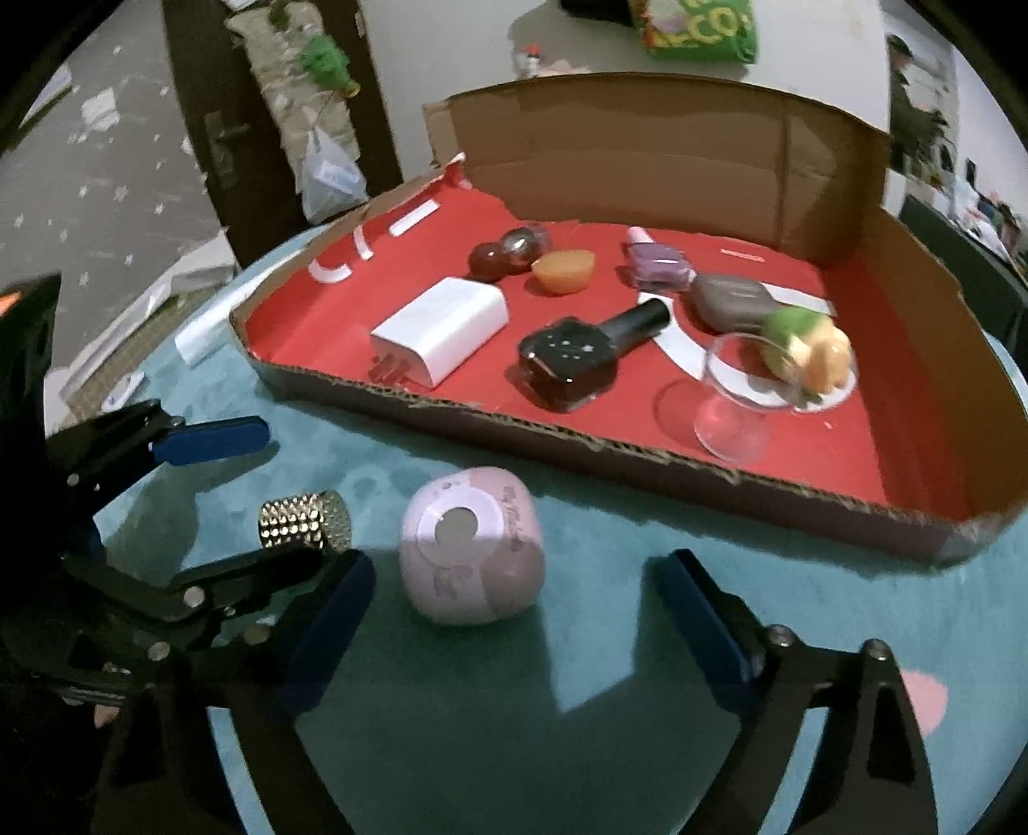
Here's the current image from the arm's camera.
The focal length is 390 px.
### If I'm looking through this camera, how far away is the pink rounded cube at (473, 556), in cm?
~10.5 cm

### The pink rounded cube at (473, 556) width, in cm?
~4.3 cm

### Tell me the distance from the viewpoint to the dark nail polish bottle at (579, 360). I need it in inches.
~6.0 in

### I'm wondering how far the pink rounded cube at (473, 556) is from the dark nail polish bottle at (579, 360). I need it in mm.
~87 mm

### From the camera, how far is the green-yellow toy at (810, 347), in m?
~0.129 m

